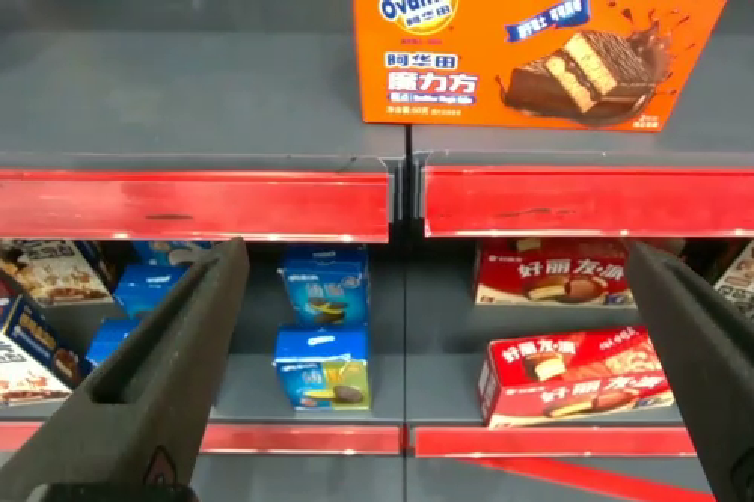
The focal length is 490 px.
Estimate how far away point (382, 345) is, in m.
0.676
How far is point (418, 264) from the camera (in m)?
0.755
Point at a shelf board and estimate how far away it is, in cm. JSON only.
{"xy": [140, 119], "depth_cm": 30.3}
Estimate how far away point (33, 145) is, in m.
0.284
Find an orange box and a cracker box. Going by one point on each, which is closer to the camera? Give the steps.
Orange box: pixel (525, 62), depth: about 27.3 cm
Cracker box: pixel (579, 374), depth: about 53.6 cm
Compare the depths: 27.3 < 53.6
Closer to the camera: orange box
